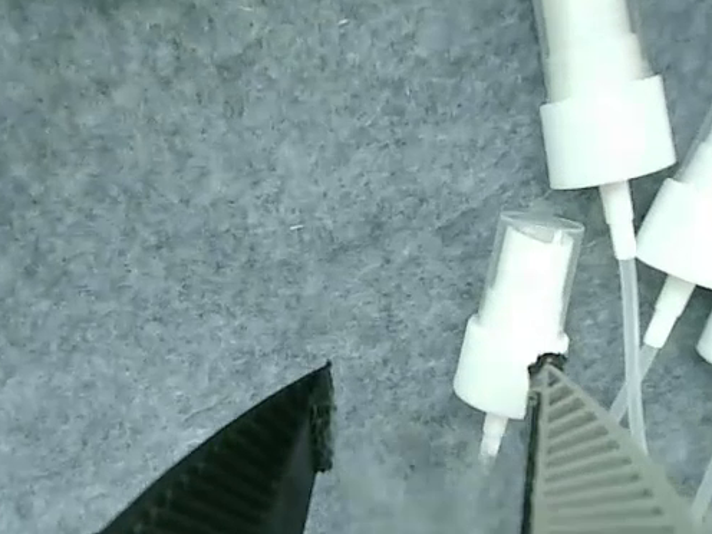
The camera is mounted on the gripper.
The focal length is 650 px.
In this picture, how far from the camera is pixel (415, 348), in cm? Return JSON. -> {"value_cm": 15.9}
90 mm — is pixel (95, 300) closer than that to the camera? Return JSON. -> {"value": false}
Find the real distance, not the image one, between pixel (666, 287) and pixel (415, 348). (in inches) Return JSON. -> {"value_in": 2.2}
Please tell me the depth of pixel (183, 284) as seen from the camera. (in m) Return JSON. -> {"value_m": 0.160}
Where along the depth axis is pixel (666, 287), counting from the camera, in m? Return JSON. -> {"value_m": 0.136}
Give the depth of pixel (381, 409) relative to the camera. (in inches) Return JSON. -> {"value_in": 6.5}
